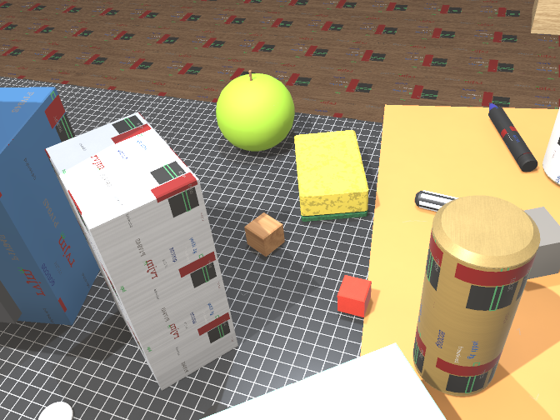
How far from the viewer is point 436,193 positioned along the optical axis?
0.484 metres

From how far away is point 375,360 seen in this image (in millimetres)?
304

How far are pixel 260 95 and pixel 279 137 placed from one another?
0.048 meters

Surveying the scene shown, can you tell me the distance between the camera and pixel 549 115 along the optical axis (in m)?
0.579

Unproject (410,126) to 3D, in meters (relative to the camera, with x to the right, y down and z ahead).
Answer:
(0.138, -0.089, 0.585)

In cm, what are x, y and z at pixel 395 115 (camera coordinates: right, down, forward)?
(12.6, -10.4, 60.2)

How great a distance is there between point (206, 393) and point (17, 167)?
0.199m

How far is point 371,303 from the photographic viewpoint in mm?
421

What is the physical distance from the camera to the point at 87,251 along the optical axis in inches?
17.60

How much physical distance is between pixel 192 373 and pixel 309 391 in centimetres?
12.7

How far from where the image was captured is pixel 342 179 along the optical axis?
482mm

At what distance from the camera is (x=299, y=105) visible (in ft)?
6.624

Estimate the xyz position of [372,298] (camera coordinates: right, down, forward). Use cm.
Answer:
(7.1, 6.8, 42.4)

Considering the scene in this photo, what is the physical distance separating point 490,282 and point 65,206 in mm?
303

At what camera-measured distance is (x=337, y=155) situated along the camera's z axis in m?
0.508

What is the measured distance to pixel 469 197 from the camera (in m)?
0.304

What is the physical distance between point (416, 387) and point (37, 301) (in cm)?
28.5
